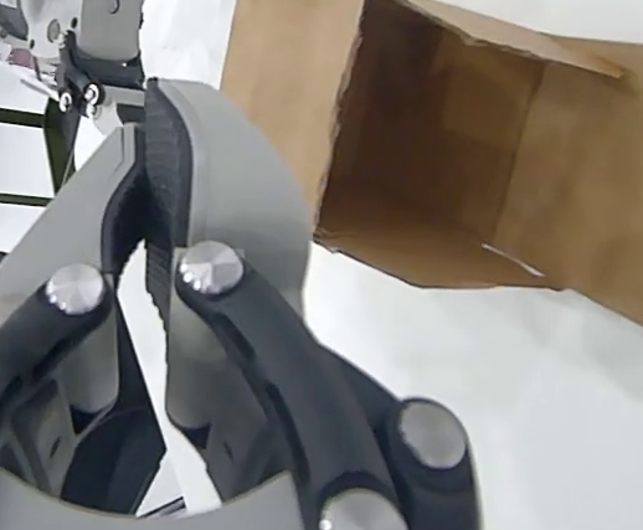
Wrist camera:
* **camera-to-spot at (519, 471) distance:** 249 mm
* **depth to the spot at (379, 96):** 267 mm
* **front-most of the spot at (435, 451), the spot at (517, 217):** the spot at (435, 451)
* **the spot at (517, 217) to the spot at (435, 451) straight line:** 174 mm
* **camera depth of the spot at (503, 112):** 235 mm
* **distance camera to the spot at (562, 50):** 202 mm
